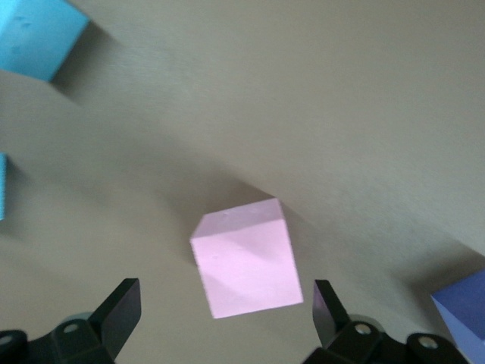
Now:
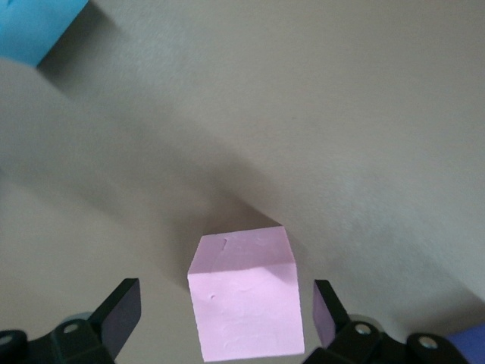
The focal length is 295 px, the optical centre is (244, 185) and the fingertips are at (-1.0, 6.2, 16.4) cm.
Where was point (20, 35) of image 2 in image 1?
[34, 54]
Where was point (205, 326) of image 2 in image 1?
[211, 285]
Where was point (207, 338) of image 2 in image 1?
[214, 296]
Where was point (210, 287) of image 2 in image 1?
[212, 249]
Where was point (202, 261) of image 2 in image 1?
[204, 230]
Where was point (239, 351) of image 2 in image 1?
[244, 305]
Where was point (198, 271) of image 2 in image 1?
[200, 236]
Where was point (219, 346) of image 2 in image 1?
[226, 303]
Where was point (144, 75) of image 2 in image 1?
[140, 77]
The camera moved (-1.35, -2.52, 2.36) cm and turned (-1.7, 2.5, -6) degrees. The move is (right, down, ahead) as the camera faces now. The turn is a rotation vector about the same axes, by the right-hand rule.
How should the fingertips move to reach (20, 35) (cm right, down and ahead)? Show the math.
Same point in image 1: (34, 54)
Lens distortion: small
Corrected for the turn = (34, 54) rotated by (1.7, -2.5, 6) degrees = (27, 16)
Disparity in y = 16 - 35 = -19 px
Pixels from centre = 16 - 185 = -169 px
Depth = (focal length · move down - pixels from centre · move ahead) / disparity = (295 · (-2.52) - (-169) · 2.36) / (-19) = (-743.4 - (-398.84)) / (-19) = -344.56 / (-19) = 18.1 cm
Right of the camera ≈ -13.9 cm
Down from the camera ≈ -9.3 cm
Offset = (right, down, depth) - fingertips = (-13.9, -9.3, 18.1) - (-1.0, 6.2, 16.4) = (-12.9, -15.5, 1.7) cm
Between the fingers? no
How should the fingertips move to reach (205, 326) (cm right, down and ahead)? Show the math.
Same point in image 1: (211, 285)
Lens distortion: small
Corrected for the turn = (211, 285) rotated by (1.7, -2.5, 6) degrees = (188, 271)
Disparity in y = 271 - 326 = -55 px
Pixels from centre = 271 - 185 = 86 px
Depth = (focal length · move down - pixels from centre · move ahead) / disparity = (295 · (-2.52) - 86 · 2.36) / (-55) = (-743.4 - 202.96) / (-55) = -946.36 / (-55) = 17.2 cm
Right of the camera = (x - centre x) · depth / focal length = (205 - 244) · 17.2 / 295 = -2.3 cm
Down from the camera = (y - centre y) · depth / focal length = (326 - 185) · 17.2 / 295 = 8.2 cm
Offset = (right, down, depth) - fingertips = (-2.3, 8.2, 17.2) - (-1.0, 6.2, 16.4) = (-1.3, 2.0, 0.8) cm
Between the fingers? no
